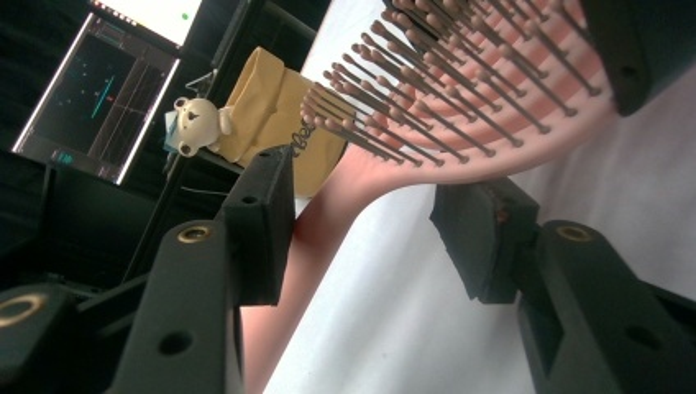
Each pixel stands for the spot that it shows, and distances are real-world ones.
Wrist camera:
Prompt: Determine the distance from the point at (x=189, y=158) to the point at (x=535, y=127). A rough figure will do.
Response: About 1152 mm.

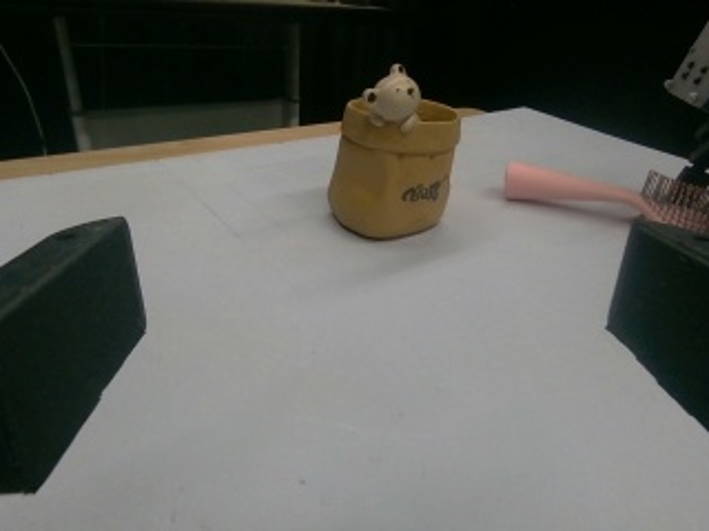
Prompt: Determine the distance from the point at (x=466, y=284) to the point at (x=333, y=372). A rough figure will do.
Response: About 110 mm.

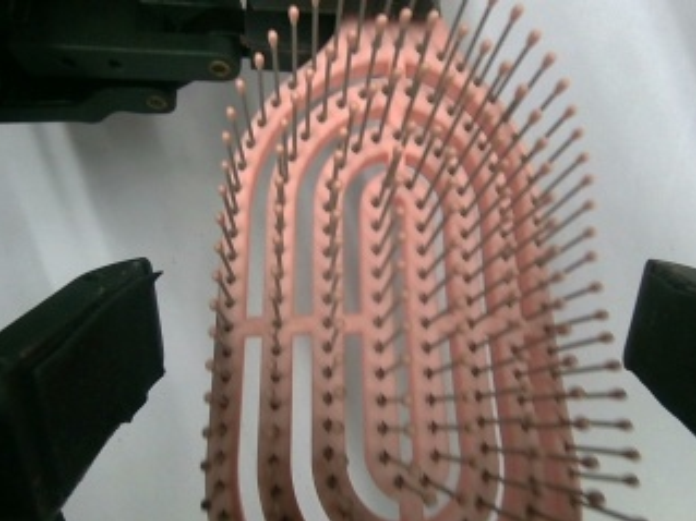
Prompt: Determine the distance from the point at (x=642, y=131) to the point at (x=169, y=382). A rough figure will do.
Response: About 182 mm.

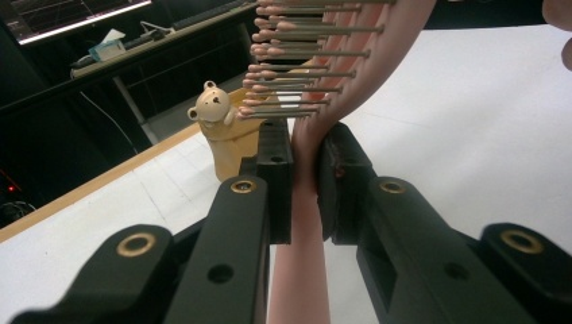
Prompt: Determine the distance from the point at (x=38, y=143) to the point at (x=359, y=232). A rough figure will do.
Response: About 1781 mm.

